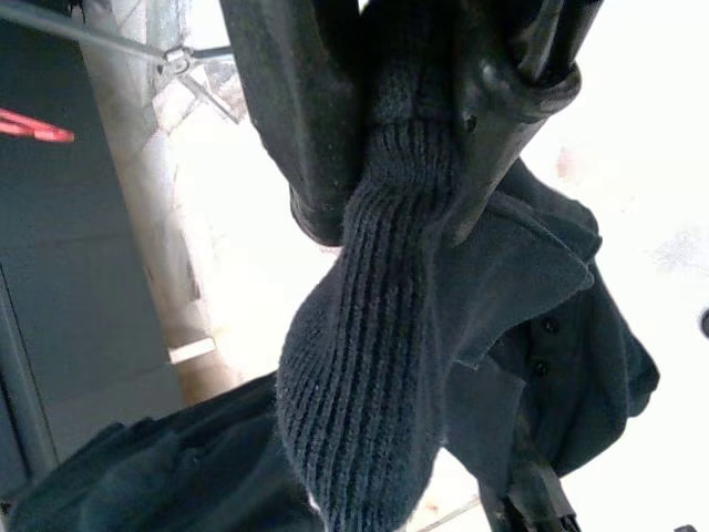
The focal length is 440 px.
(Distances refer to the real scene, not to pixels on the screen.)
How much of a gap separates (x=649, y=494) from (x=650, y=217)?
49.6cm

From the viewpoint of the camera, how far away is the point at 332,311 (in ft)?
0.202

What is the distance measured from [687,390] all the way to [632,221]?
0.974 feet

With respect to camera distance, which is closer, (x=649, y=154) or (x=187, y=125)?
(x=649, y=154)

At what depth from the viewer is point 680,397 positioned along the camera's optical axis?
74.0 cm

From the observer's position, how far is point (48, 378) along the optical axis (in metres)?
0.966

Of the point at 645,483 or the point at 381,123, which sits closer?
the point at 381,123

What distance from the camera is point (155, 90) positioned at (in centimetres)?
139.7

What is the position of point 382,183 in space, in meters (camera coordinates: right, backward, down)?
(0.004, -0.060, -0.012)

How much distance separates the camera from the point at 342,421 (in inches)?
2.32

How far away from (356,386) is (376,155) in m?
0.031

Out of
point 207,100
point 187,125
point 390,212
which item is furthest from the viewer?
point 187,125

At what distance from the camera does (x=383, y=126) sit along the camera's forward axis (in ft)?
0.197

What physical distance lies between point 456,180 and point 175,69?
3.055 feet

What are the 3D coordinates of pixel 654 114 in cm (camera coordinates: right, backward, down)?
(47.9, -70.7, -25.3)

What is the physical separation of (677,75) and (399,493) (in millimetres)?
857

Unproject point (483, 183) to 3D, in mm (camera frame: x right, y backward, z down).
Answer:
(19, -65, -13)

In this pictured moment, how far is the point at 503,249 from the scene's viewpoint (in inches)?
4.51

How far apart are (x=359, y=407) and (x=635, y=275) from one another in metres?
0.845

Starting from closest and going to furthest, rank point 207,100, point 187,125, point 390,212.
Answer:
point 390,212 < point 207,100 < point 187,125

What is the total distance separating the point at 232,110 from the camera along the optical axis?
3.975ft

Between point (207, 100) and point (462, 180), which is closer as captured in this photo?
point (462, 180)

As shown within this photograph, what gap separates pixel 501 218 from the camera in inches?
4.42
